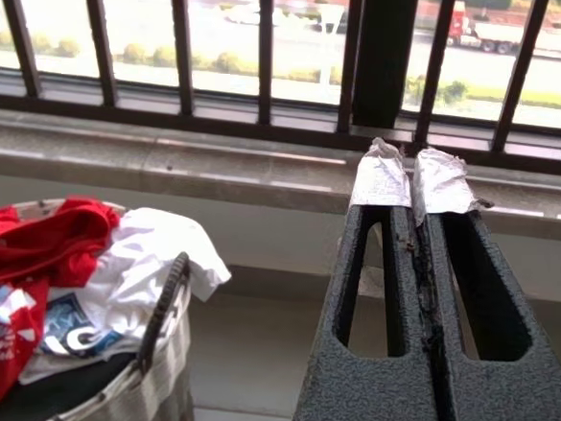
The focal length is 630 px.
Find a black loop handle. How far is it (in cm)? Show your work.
Position in the image: (180, 271)
Edges: (139, 368), (186, 255)
Span in pixels = sqrt((186 - 139)^2 + (368 - 255)^2) = 122 px
Actual span: about 12.6 cm
Depth = focal length * actual span / span in pixels = 630 * 12.6 / 122 = 65.1 cm
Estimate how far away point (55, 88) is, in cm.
104.1
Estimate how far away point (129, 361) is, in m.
0.677
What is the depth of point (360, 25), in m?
0.939
